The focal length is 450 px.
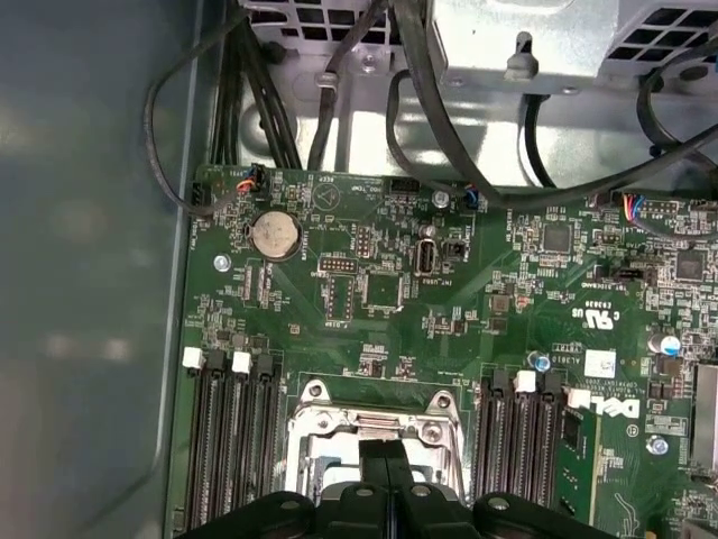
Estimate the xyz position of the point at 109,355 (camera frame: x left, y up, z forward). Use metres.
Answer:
(0.084, -0.028, 0.150)

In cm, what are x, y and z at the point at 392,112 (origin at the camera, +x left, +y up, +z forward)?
(-1.6, 7.4, 20.5)

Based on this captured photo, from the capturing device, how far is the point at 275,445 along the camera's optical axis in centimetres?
19.3

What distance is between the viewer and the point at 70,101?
0.397ft

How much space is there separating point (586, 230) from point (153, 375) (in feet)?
0.637

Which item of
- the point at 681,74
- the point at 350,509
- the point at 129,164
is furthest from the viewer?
the point at 681,74

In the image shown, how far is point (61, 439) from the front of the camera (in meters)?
0.129

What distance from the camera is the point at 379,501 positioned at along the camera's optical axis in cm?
10.0

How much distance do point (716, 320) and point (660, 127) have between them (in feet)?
0.284

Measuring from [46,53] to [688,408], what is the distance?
26.1 cm

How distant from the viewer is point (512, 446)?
0.188 metres

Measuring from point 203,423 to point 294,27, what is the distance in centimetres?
17.8

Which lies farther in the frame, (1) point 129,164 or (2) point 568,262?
(2) point 568,262

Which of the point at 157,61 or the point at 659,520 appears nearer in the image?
the point at 157,61

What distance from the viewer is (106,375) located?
14.9cm

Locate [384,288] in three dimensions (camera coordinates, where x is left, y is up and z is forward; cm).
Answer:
(-1.2, -0.6, 19.6)

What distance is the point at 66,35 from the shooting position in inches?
4.65

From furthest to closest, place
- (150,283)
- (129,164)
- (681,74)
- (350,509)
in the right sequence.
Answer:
(681,74), (150,283), (129,164), (350,509)

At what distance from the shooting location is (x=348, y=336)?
195mm

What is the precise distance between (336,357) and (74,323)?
10.1cm

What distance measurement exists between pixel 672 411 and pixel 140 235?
23.0 cm

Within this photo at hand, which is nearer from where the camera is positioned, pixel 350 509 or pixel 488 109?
pixel 350 509

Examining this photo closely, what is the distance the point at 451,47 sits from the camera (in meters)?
0.116
